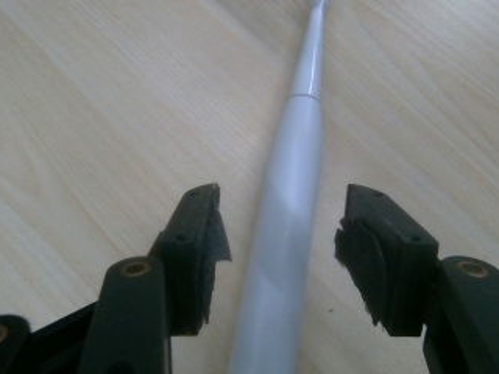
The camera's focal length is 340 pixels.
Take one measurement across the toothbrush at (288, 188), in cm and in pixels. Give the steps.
Real span ~ 2.4 cm
Edge pixels: (263, 184), (317, 194)
Span in pixels = sqrt((317 - 263)**2 + (194 - 184)**2) = 55 px
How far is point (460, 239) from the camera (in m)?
0.163
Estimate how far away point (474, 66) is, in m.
0.188
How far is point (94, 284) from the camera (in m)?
0.151
